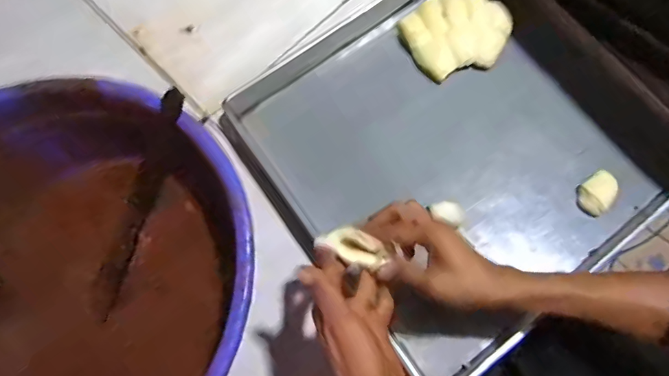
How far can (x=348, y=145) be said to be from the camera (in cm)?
63.0

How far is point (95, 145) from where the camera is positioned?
549 mm

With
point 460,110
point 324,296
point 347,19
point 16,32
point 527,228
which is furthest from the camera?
point 16,32

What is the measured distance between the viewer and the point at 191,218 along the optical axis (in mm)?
583

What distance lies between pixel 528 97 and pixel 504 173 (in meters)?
0.119

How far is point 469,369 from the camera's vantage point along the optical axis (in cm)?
49.8

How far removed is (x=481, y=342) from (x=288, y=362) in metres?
0.234

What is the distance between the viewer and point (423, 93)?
61.9 cm

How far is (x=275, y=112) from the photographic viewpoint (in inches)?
25.23

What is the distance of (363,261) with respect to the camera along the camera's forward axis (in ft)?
1.384

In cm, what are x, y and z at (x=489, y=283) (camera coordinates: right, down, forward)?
(14.3, 8.7, 39.2)

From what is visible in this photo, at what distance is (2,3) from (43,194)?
41.7 cm

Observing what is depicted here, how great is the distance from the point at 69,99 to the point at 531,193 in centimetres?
56.4

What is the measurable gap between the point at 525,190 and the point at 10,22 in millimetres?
855

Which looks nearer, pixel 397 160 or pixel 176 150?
pixel 176 150

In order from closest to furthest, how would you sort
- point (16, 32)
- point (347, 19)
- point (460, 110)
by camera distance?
point (460, 110)
point (347, 19)
point (16, 32)

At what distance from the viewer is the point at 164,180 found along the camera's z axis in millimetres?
571

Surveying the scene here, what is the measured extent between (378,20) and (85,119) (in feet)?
1.407

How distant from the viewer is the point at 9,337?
63.2 cm

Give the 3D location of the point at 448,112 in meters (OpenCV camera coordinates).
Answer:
(0.165, -0.107, 0.609)

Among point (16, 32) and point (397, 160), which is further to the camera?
point (16, 32)

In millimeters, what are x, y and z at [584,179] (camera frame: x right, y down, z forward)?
(335, -11, 550)

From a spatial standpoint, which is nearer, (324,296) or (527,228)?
(324,296)
